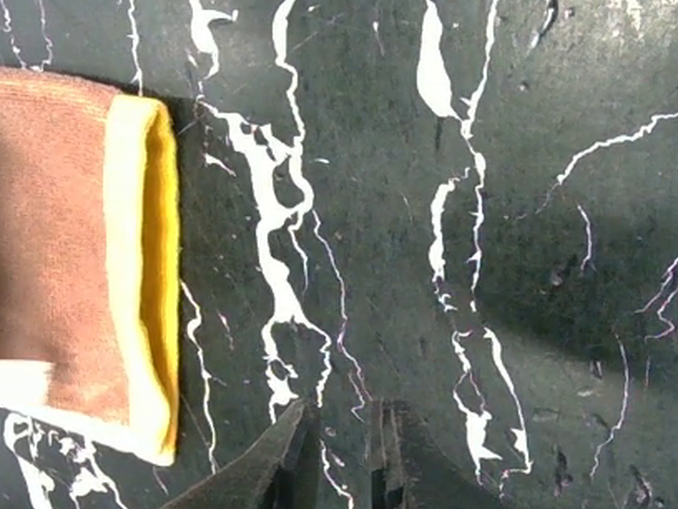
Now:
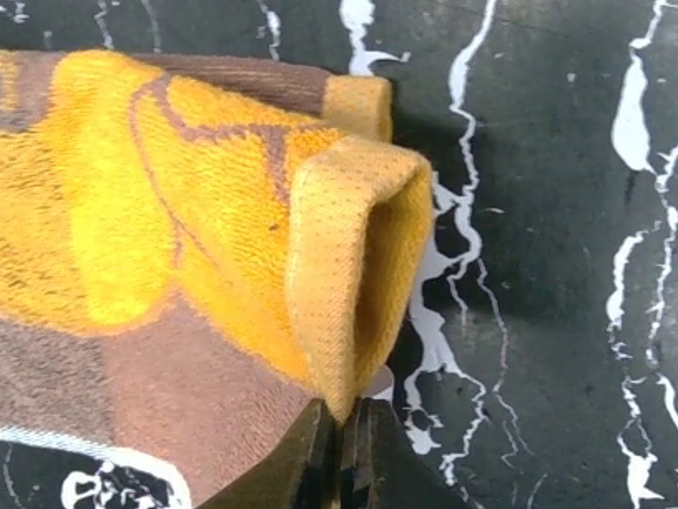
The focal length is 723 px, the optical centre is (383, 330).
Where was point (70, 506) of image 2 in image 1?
[11, 445]
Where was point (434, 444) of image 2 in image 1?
[292, 395]
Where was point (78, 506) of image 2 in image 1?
[17, 445]
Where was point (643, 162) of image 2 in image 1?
[448, 108]
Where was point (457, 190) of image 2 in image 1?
[289, 142]
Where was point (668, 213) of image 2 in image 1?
[475, 160]
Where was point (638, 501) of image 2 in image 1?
[479, 461]
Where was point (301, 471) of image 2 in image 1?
on the gripper
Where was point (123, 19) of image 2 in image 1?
out of view
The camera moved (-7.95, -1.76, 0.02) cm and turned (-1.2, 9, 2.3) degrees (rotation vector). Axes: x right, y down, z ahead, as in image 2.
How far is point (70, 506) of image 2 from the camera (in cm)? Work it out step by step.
In image 1: (11, 445)
Lens distortion: small
With the camera's turn undone = (11, 445) rotated by (1.2, -9, -2.3) degrees = (-140, 459)
Parallax in x = -140 - 70 = -210 px
Pixels from centre = -140 - 383 = -523 px
Depth = (focal length * move right - pixels from centre * move ahead) / parallax = (723 * (-7.95) - (-523) * 0.02) / (-210) = (-5747.85 - (-10.46)) / (-210) = -5737.39 / (-210) = 27.3 cm
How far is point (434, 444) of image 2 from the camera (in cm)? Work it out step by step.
In image 1: (292, 395)
Lens distortion: small
With the camera's turn undone = (292, 395) rotated by (1.2, -9, -2.3) degrees = (176, 388)
Parallax in x = 176 - 434 = -258 px
Pixels from centre = 176 - 383 = -207 px
Depth = (focal length * move right - pixels from centre * move ahead) / parallax = (723 * (-7.95) - (-207) * 0.02) / (-258) = (-5747.85 - (-4.14)) / (-258) = -5743.71 / (-258) = 22.3 cm
